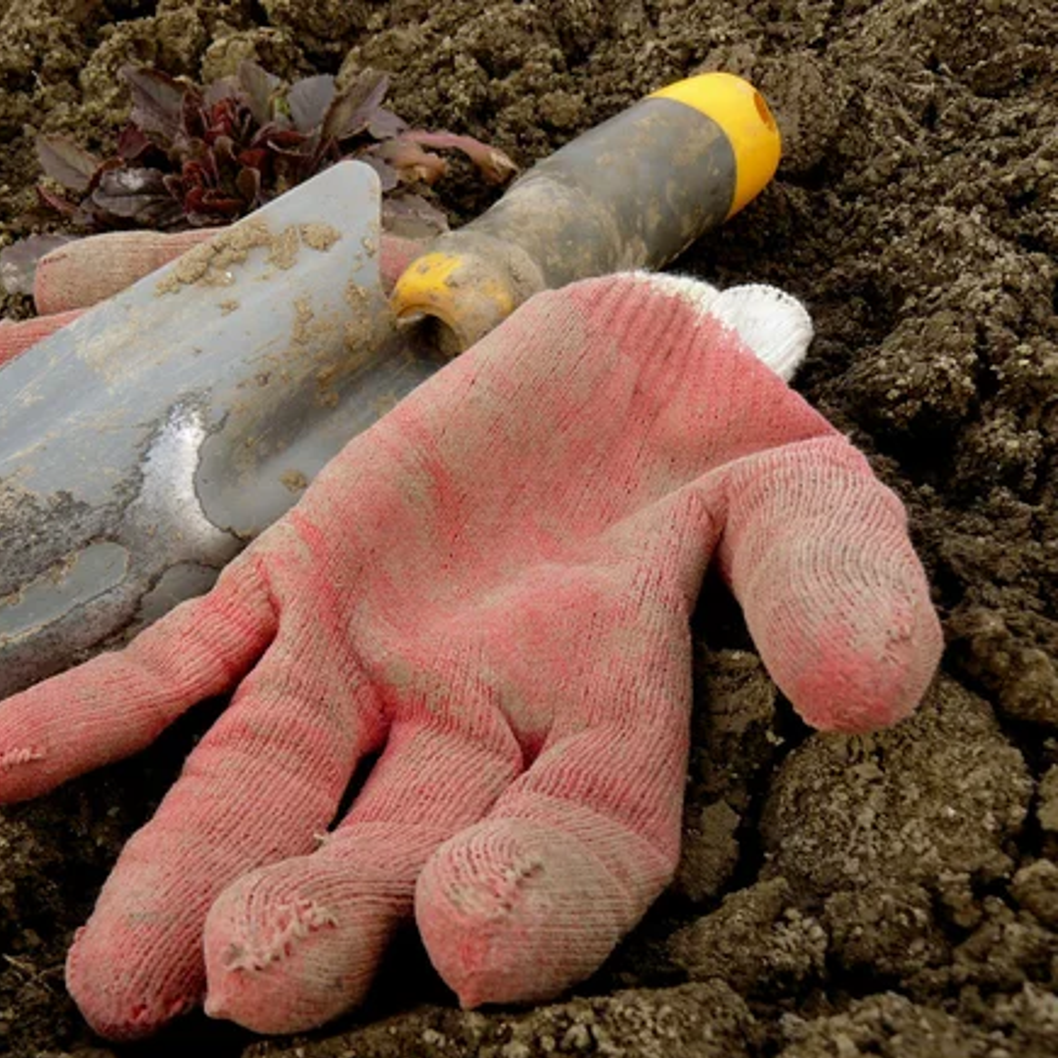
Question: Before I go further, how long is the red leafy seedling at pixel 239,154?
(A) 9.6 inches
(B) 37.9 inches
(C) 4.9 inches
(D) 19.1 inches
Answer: (C) 4.9 inches

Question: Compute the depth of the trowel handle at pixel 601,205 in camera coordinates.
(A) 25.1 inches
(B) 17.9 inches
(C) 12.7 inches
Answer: (B) 17.9 inches

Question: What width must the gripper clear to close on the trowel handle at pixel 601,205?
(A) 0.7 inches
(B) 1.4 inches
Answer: (B) 1.4 inches

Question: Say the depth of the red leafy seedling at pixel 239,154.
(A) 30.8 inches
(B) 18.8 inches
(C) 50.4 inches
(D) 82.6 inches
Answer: (B) 18.8 inches

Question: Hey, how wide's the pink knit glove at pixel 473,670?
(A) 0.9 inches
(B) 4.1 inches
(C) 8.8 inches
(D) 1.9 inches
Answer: (B) 4.1 inches

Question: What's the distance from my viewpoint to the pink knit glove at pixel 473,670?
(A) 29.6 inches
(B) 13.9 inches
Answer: (B) 13.9 inches

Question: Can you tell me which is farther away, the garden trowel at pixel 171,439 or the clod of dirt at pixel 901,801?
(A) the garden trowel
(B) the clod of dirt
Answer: (A) the garden trowel

